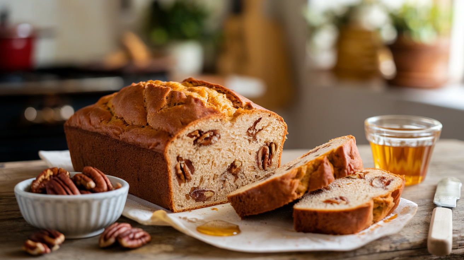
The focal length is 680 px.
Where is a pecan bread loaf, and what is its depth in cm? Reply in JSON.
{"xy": [178, 141], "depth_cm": 60.6}
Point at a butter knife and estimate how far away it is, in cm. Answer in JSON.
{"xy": [443, 217], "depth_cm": 58.1}
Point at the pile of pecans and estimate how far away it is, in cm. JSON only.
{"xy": [72, 184], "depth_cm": 54.0}
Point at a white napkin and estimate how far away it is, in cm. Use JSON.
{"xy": [250, 228], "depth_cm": 57.1}
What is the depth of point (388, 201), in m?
0.58
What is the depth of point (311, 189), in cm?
59.0
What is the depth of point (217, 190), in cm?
64.5
